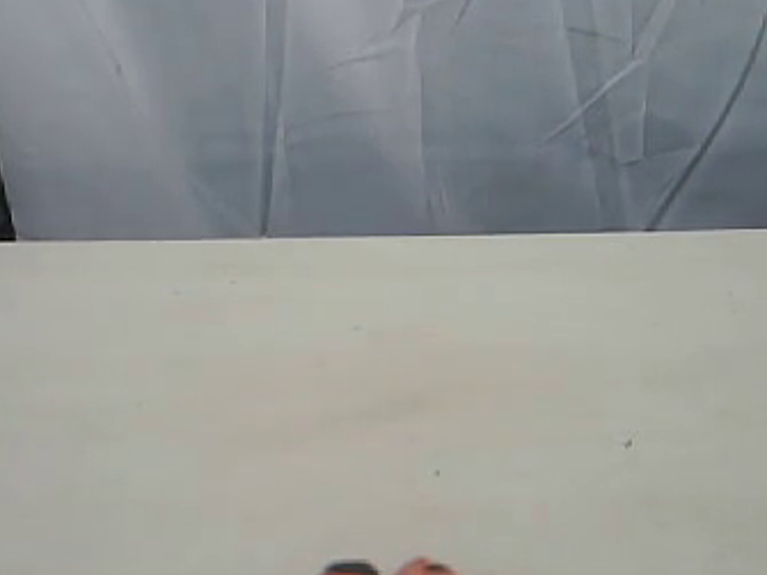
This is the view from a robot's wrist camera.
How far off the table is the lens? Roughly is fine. 0.27 meters
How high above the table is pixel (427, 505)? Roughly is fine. 0.00 meters
